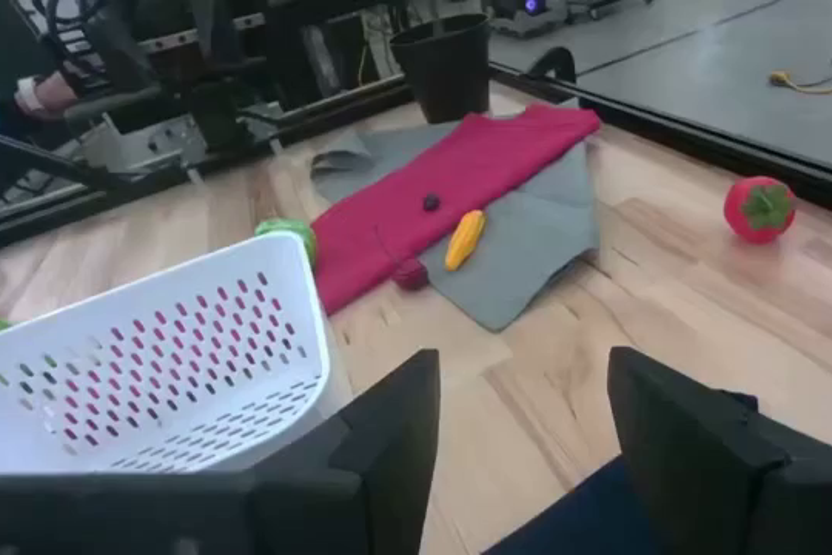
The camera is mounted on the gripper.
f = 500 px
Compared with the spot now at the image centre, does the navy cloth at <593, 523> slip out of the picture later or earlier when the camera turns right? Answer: later
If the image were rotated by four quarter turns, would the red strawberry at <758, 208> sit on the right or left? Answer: right
